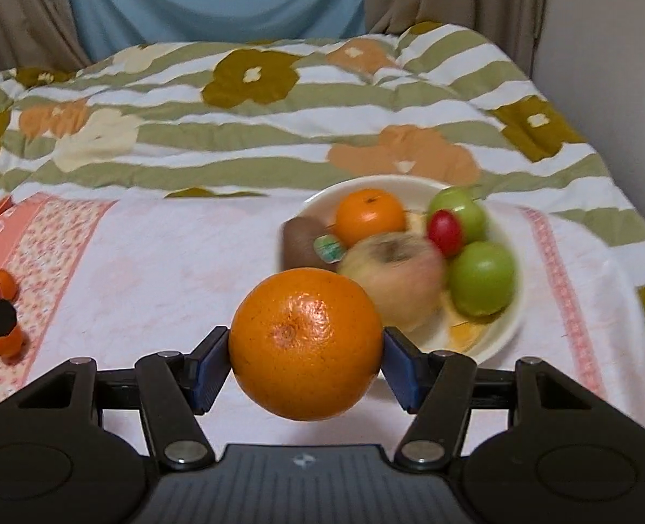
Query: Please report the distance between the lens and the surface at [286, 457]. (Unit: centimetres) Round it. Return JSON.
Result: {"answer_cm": 6}
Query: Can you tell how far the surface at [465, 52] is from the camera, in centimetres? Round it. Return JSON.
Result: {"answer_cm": 94}
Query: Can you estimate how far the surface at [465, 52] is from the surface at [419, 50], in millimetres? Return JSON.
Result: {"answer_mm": 146}
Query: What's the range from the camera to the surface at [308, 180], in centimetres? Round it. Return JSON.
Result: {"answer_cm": 69}
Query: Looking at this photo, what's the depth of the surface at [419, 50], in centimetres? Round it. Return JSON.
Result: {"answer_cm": 103}
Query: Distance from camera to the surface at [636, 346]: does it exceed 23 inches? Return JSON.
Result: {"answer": false}
